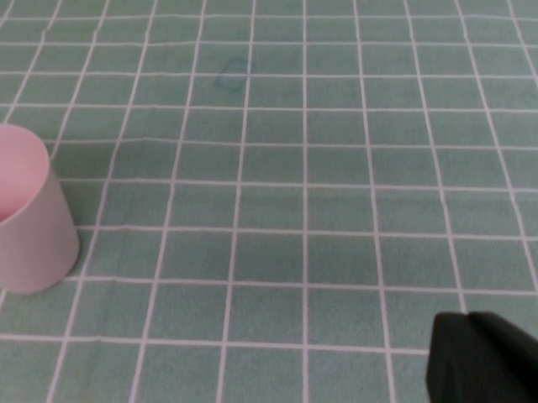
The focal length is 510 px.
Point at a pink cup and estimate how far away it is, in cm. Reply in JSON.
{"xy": [39, 245], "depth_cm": 28.8}
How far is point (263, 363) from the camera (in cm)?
29.9
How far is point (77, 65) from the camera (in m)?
0.45
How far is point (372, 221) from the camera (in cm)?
35.5
